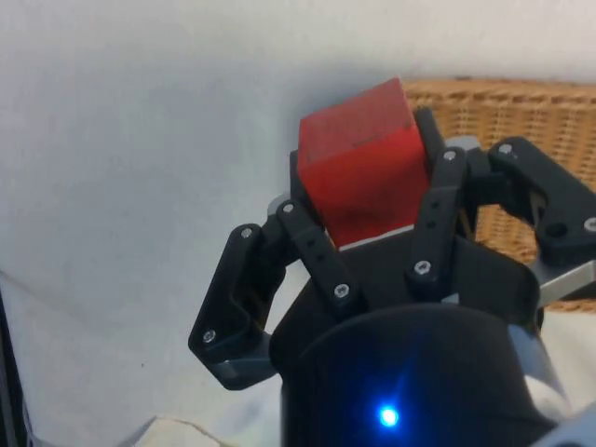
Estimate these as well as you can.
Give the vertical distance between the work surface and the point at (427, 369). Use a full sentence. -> Relative to the work surface, the height of the point at (427, 369) is 0.305 m.
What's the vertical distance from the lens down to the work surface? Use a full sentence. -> The camera is 0.375 m above the work surface.
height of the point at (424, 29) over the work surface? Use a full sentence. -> Relative to the work surface, the height of the point at (424, 29) is 0.000 m.
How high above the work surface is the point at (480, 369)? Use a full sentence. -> Measured up from the work surface, the point at (480, 369) is at 0.306 m.
